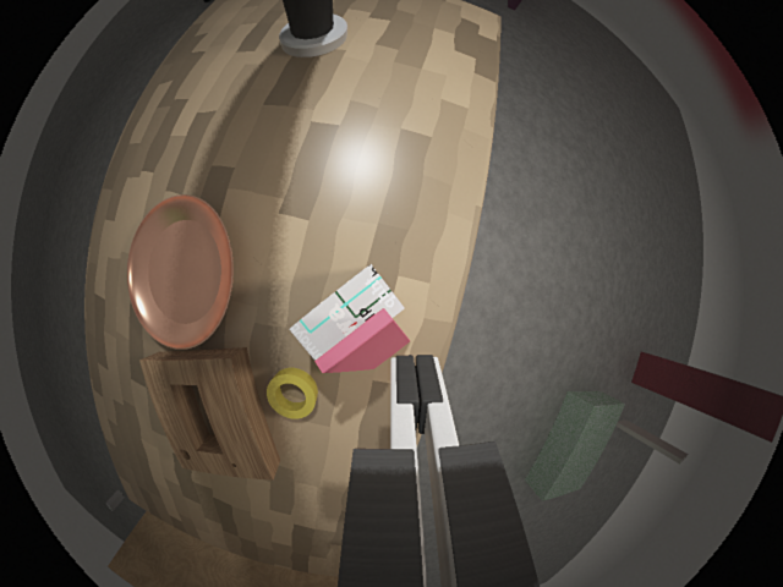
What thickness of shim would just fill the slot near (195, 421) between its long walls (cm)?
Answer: About 4.1 cm.
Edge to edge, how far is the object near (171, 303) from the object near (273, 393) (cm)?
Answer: About 7.5 cm.
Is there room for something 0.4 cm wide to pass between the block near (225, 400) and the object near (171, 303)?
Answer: Yes.
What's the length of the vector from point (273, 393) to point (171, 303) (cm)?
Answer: About 15.8 cm.
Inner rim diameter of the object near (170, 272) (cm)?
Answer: About 16.2 cm.
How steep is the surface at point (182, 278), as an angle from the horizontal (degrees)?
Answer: About 0 deg.
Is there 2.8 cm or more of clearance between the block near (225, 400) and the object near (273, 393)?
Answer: No.
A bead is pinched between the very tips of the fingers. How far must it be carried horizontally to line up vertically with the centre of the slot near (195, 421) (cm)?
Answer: About 23.5 cm.
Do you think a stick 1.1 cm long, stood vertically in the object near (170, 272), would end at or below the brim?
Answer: Yes.
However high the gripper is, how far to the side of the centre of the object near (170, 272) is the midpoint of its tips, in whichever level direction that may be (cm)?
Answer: About 23.3 cm.
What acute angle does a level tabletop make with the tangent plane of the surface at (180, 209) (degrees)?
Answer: About 33 deg.
